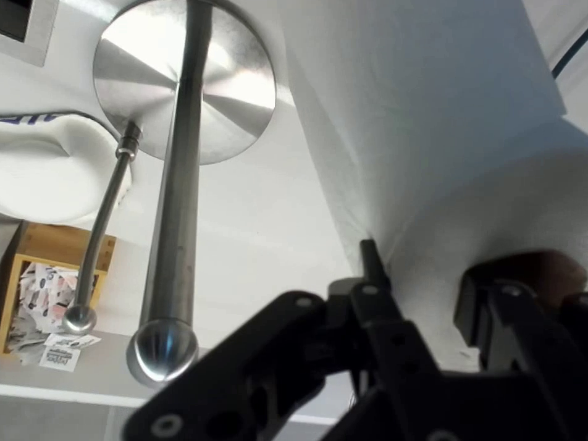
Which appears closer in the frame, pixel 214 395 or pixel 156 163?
pixel 214 395

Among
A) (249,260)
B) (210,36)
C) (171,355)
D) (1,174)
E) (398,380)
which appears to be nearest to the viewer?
(398,380)

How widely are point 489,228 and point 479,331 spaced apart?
0.031 metres

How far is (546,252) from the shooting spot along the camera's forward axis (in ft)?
0.442

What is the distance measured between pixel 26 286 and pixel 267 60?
36.0 cm

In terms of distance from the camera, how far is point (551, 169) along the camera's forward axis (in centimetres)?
12.2

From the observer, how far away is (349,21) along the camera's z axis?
178 mm

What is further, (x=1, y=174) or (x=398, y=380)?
(x=1, y=174)

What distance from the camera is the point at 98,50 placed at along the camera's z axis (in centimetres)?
41.8

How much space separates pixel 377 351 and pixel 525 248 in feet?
0.234

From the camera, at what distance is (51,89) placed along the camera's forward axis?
444 mm

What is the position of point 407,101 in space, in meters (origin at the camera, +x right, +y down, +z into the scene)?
(0.038, -0.040, 0.150)

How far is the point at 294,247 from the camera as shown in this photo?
617 millimetres

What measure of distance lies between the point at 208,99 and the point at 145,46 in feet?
0.237

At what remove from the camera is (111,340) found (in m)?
0.653

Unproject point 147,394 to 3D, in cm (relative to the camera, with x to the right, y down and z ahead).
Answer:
(-19.5, 23.4, 62.3)

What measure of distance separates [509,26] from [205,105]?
0.351 meters

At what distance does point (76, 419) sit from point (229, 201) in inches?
12.92

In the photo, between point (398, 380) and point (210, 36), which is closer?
point (398, 380)

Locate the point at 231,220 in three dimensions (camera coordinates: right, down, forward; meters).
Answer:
(-0.077, 0.000, 0.572)

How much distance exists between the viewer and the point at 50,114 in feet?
1.487

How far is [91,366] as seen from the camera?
61.2 cm

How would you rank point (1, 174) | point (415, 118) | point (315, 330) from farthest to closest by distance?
point (1, 174), point (415, 118), point (315, 330)
